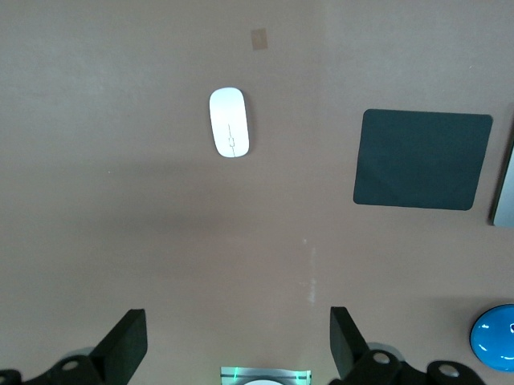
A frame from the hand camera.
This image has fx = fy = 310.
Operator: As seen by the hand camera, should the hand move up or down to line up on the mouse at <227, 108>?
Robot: up
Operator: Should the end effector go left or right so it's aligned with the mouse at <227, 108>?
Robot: left
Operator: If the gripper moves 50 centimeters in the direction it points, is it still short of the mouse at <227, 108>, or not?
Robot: no
